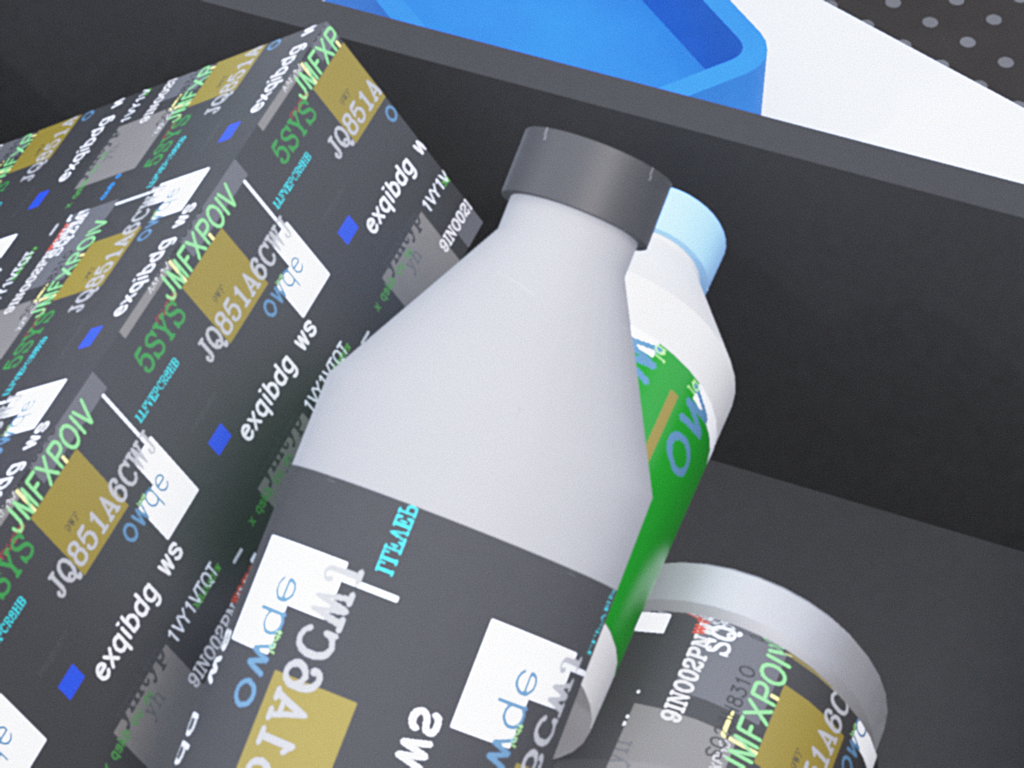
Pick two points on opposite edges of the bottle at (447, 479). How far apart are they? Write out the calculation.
True size ≈ 6.4 cm
Edges: (308, 424), (630, 552)
Size in the image = √((630 - 308)² + (552 - 424)²) = 347 px
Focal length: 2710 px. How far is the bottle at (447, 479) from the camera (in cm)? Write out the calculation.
Distance from the camera = focal length × true size / size in the image = 2710 × 6.4 / 347 = 50.0 cm
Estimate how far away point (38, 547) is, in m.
0.536
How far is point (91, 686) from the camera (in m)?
0.539
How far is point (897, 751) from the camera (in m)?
0.669
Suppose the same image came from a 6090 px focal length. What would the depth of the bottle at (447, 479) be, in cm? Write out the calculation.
Distance from the camera = focal length × true size / size in the image = 6090 × 6.4 / 347 = 112.3 cm
